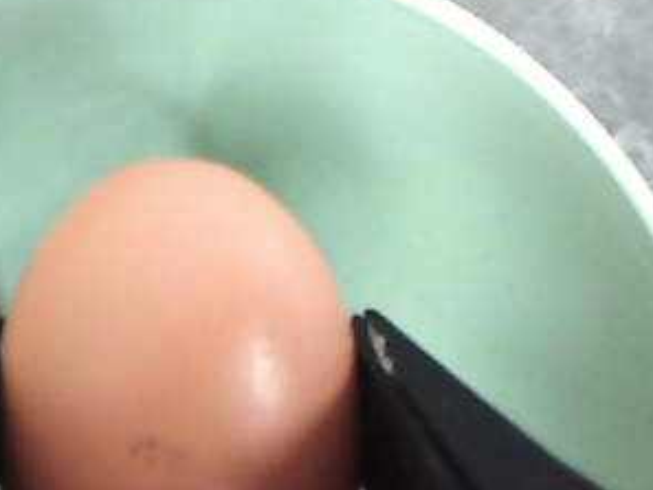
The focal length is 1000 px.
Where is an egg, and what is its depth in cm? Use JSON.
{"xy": [183, 464], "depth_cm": 9.4}
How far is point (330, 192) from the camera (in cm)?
16.5
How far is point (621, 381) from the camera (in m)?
0.14
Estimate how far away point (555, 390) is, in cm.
14.8
